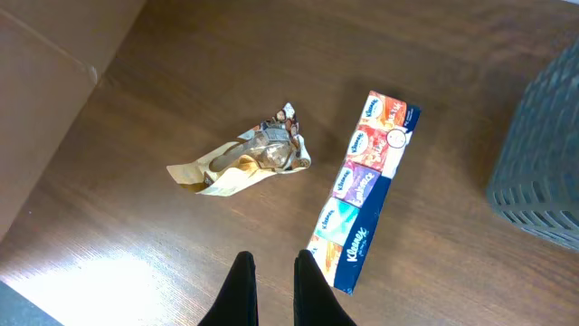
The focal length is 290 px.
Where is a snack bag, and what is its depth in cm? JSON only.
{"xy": [266, 153], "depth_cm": 42.4}
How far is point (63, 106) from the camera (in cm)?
51.3
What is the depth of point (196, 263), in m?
0.456
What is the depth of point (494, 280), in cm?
39.3
